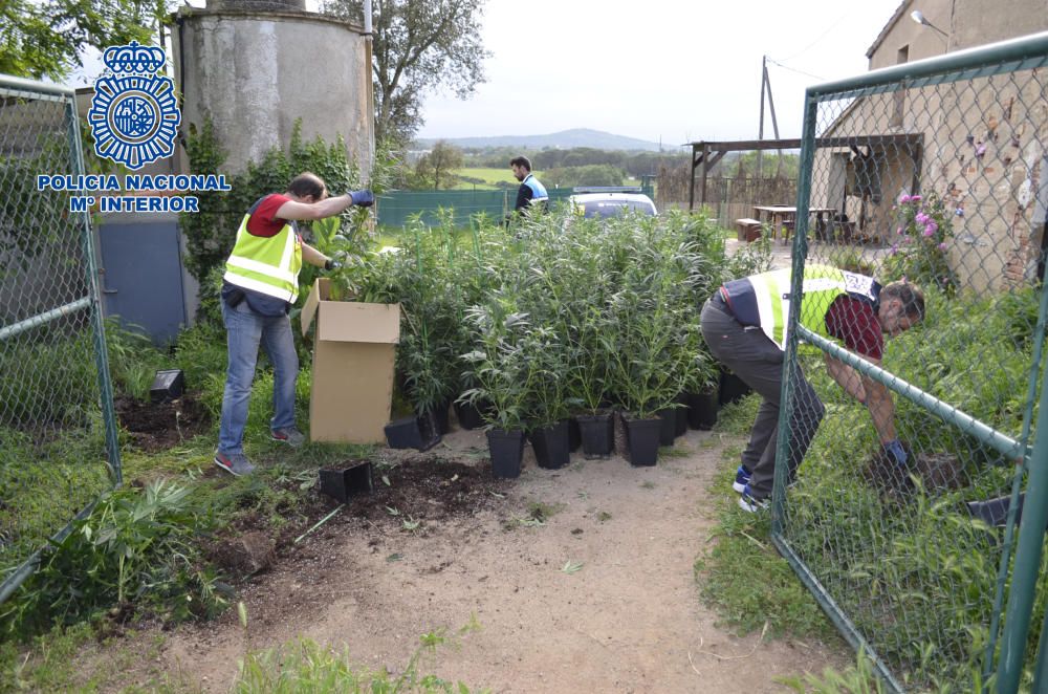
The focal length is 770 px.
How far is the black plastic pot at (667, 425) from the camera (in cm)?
508.2
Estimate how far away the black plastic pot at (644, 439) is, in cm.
477.7
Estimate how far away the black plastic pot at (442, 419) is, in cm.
542.2
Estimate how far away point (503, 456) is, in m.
4.688
